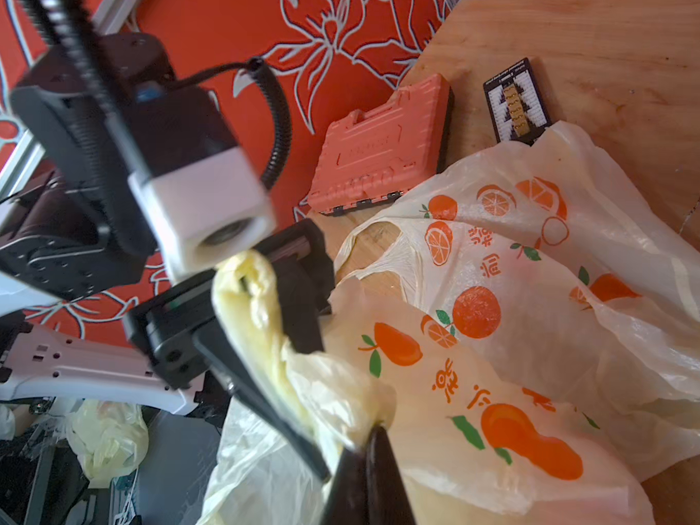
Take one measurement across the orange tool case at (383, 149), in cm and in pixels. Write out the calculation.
Physical size ≈ 27.4 cm
Endpoints: (311, 185), (447, 119)
Size in the image = √((447 - 311)² + (185 - 119)²) = 151 px
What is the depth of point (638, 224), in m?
0.317
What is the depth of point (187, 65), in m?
0.580
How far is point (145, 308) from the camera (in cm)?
16.6
